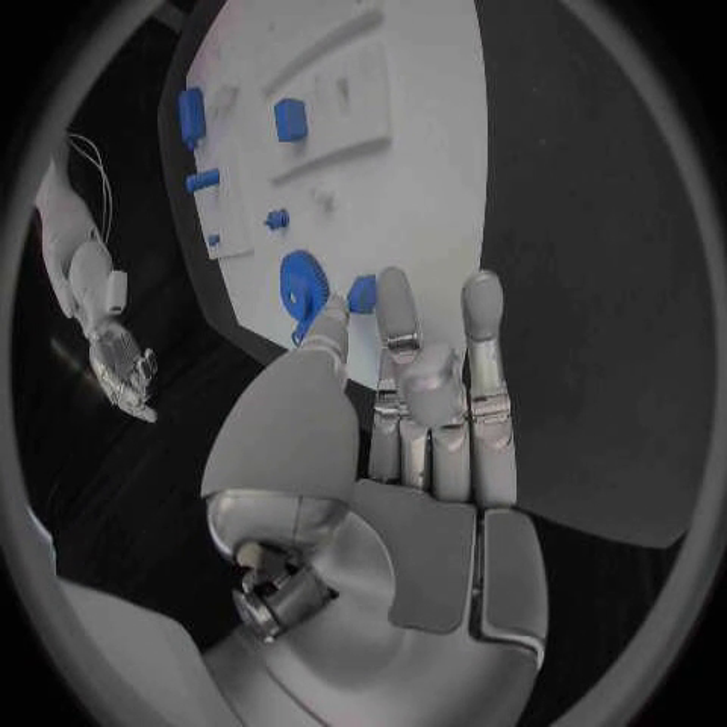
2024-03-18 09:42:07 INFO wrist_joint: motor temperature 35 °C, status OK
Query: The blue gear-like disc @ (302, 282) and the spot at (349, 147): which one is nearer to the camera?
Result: the spot at (349, 147)
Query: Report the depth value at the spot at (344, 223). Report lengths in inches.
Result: ~5.3 inches
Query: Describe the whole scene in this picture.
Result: A grey robotic hand reaches over a white work surface that has several blue parts on it, including a round toothed one. Another robotic hand hangs at the left against a dark floor. The view is circular, with dark edges around it.
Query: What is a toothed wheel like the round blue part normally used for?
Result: A toothed wheel is normally used to mesh with other gears and pass on turning motion.
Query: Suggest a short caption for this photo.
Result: Robot hand reaching for blue parts
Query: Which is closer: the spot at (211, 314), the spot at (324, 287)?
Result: the spot at (324, 287)
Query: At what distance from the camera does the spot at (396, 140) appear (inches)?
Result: ~3.5 inches
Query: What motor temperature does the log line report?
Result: 35 °C
